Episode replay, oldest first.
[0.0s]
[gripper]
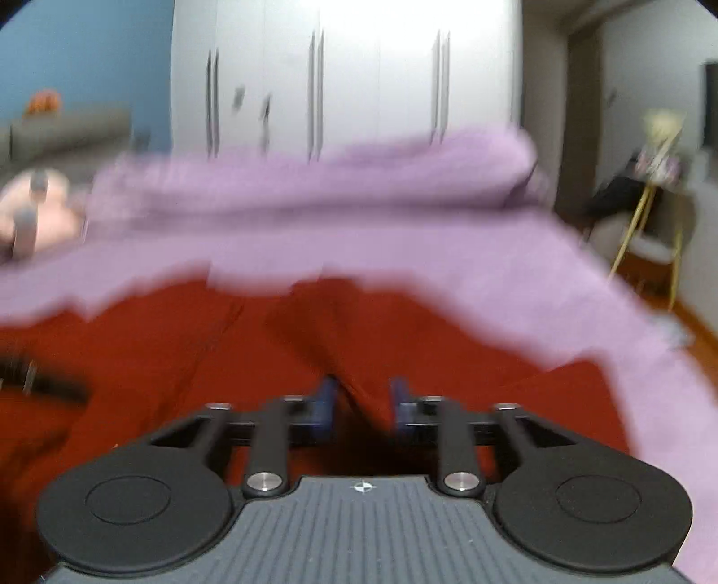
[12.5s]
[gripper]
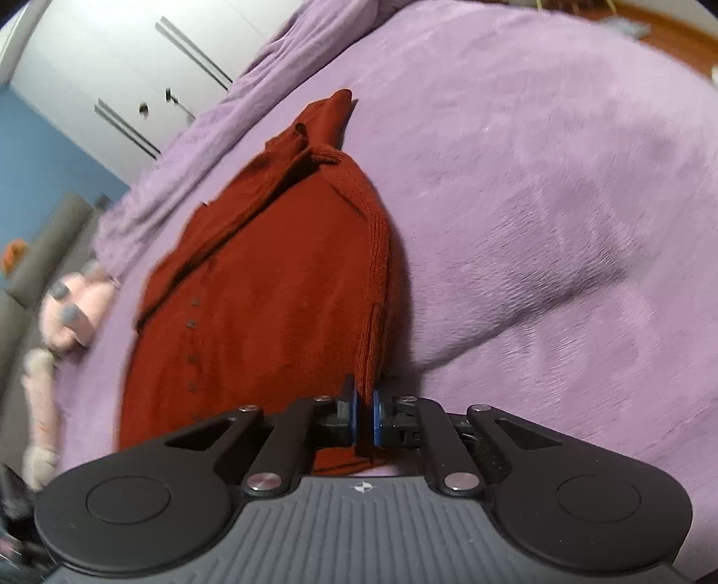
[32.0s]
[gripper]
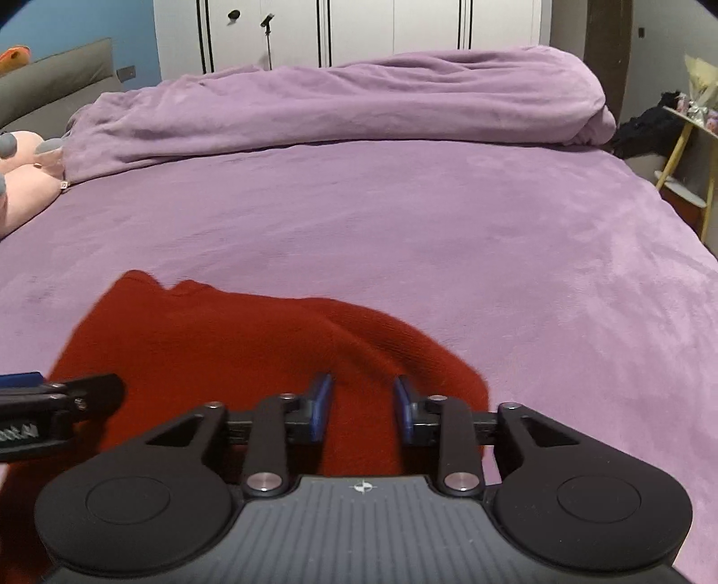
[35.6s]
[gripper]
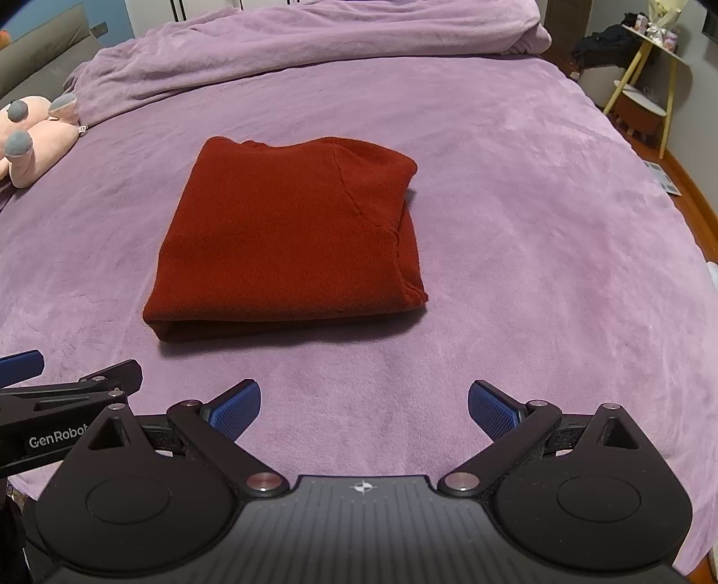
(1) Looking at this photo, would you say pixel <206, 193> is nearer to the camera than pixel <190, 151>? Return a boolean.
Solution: true
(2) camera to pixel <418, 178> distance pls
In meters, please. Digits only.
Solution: 0.37
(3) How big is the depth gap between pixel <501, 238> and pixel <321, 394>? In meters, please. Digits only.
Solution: 0.07
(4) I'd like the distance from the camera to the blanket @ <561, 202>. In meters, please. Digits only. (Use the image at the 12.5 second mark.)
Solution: 0.13
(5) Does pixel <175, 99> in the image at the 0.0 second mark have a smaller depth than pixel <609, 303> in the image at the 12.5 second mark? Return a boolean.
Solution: false
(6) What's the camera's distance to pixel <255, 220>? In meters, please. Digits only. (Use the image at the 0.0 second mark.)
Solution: 0.72
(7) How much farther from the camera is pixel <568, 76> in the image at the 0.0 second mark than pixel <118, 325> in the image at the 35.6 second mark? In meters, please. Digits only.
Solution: 2.23
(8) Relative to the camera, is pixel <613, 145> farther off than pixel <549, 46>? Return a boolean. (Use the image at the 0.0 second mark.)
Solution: false
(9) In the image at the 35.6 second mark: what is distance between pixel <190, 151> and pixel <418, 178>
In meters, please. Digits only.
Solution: 0.37
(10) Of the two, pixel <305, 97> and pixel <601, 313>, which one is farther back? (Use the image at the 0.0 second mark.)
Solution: pixel <305, 97>
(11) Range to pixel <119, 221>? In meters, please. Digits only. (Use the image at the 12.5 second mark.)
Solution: 1.05
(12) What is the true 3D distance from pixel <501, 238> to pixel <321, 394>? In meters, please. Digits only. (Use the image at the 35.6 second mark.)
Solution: 0.23
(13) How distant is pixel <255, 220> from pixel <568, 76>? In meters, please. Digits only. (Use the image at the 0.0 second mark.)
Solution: 3.85
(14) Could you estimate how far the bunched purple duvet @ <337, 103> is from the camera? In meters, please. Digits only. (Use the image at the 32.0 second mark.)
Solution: 0.52
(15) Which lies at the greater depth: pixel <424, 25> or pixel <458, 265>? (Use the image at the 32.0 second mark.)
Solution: pixel <424, 25>
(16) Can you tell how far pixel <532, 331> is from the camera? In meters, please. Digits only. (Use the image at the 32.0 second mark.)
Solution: 0.21
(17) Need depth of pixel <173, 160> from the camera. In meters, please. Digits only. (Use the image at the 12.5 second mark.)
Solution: 0.95
